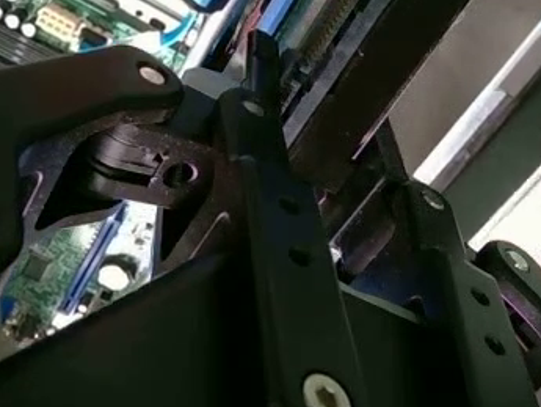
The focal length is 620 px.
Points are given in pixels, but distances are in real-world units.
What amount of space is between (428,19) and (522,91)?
69 mm

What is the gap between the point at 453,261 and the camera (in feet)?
0.337

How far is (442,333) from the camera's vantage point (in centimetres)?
9.1

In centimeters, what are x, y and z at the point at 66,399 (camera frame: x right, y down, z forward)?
(-2.0, 1.9, 6.2)

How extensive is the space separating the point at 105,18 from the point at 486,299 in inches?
10.95

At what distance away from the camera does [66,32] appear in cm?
31.5

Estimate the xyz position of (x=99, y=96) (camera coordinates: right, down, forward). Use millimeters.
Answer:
(-27, -17, 96)

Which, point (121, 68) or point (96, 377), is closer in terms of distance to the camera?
point (96, 377)

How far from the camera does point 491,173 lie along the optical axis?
0.612ft

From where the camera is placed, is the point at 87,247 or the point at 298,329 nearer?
the point at 298,329

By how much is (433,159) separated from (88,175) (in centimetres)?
11.9

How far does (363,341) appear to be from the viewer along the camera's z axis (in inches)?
3.43

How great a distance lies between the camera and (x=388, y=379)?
3.28 inches

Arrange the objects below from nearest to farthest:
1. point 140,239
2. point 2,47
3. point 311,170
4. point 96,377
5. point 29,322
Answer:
1. point 96,377
2. point 311,170
3. point 2,47
4. point 140,239
5. point 29,322

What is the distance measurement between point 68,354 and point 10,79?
4.4 cm

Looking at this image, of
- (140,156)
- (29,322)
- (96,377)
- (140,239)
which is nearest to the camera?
(96,377)

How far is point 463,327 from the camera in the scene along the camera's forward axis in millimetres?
89

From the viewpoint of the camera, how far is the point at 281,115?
0.394ft

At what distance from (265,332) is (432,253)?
4.4 centimetres

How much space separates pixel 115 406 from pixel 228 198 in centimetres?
4.0

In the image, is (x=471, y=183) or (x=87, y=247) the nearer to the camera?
(x=471, y=183)

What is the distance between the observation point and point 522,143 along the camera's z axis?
7.09 inches

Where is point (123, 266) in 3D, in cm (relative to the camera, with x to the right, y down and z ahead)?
(-9.6, 4.0, 41.1)
